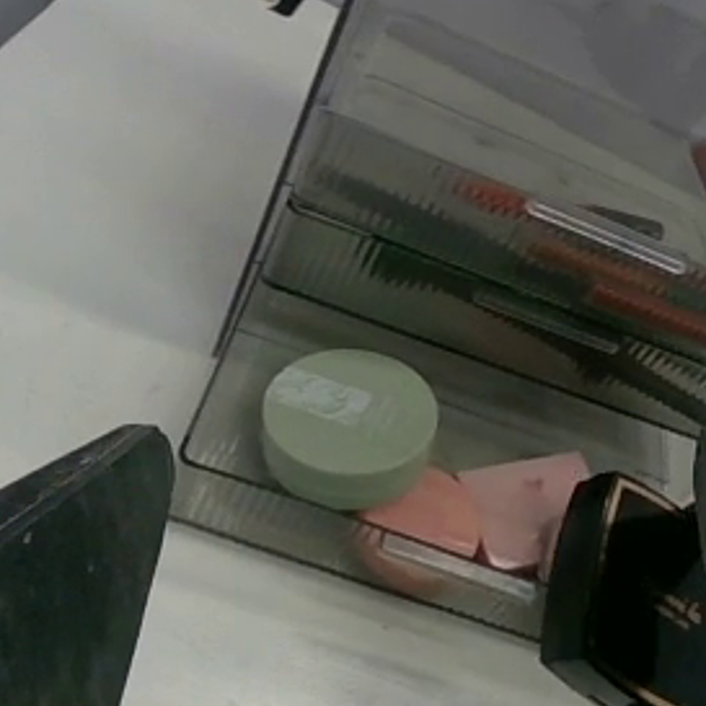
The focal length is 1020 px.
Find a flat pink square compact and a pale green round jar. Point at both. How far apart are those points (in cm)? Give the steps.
Flat pink square compact: at (526, 492), depth ≈ 48.7 cm
Pale green round jar: at (347, 425), depth ≈ 43.4 cm
Offset across the image ≈ 8.7 cm
Depth offset = 48.7 − 43.4 = 5.3 cm
Total distance = √(offset across the image² + depth offset²) = √(8.7² + 5.3²) = 10.2 cm
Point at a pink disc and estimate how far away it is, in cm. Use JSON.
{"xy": [415, 534], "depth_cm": 44.0}
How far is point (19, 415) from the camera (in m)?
0.43
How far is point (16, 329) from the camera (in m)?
0.45
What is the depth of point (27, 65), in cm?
54.9
